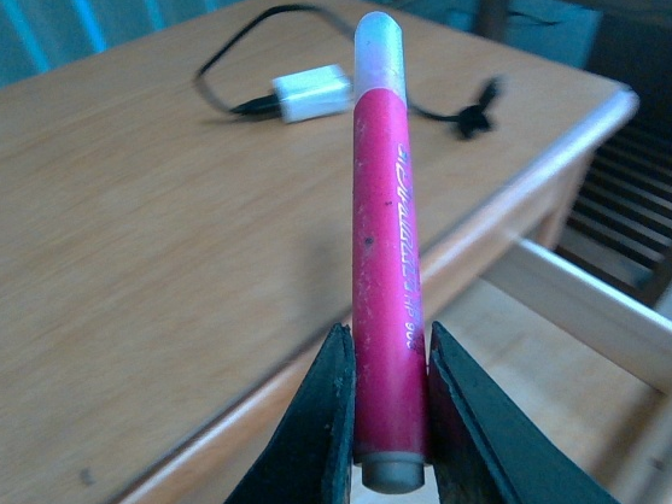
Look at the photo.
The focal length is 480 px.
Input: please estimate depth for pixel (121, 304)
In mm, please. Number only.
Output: 236
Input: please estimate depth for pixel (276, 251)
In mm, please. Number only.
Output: 259
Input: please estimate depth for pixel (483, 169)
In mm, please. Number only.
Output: 299
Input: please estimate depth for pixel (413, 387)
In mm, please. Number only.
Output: 90
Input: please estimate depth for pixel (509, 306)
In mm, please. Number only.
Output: 469
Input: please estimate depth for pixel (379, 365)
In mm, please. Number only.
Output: 92
